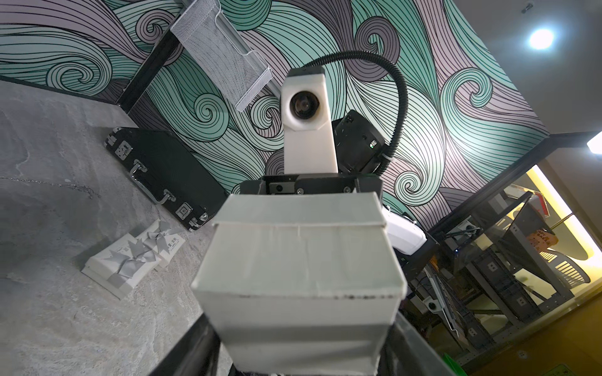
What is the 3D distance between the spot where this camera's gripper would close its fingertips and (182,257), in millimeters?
469

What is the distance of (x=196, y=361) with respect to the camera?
0.229ft

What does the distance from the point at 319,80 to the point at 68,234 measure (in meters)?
0.445

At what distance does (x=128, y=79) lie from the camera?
67.5cm

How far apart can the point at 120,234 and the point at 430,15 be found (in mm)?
917

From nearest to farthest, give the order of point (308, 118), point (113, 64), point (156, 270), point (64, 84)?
1. point (308, 118)
2. point (156, 270)
3. point (64, 84)
4. point (113, 64)

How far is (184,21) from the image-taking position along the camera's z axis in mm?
607

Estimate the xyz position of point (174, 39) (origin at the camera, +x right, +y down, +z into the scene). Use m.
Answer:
(-0.386, -0.450, 0.665)

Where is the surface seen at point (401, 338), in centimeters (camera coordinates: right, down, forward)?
(3.6, 4.8, 7.3)

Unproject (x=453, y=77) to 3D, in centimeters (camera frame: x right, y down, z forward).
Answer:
(46.3, -31.6, 62.3)

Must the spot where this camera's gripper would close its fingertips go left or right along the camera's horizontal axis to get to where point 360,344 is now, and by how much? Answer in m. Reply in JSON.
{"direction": "right", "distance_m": 0.027}

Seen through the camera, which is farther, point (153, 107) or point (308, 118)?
point (153, 107)

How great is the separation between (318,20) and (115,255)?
0.731 m

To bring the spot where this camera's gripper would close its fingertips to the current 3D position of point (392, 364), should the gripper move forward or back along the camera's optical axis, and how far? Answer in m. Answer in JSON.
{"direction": "back", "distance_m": 0.021}

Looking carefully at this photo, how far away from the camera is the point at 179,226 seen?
0.529 m

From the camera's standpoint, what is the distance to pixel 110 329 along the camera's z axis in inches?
11.75

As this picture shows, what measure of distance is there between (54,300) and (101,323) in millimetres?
63

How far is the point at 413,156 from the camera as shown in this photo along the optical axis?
0.679 metres

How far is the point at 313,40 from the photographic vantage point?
2.101 feet

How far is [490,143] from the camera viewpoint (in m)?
0.648

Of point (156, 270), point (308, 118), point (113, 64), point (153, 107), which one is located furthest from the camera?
point (153, 107)

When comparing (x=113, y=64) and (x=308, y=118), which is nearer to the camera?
(x=308, y=118)

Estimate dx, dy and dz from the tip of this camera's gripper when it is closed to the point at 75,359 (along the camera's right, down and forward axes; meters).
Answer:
(-0.270, 0.141, 0.160)

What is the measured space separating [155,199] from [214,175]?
0.253 metres

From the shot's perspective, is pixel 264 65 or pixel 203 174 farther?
pixel 203 174

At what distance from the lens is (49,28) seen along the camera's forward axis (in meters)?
0.460

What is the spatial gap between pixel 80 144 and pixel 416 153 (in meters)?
0.887
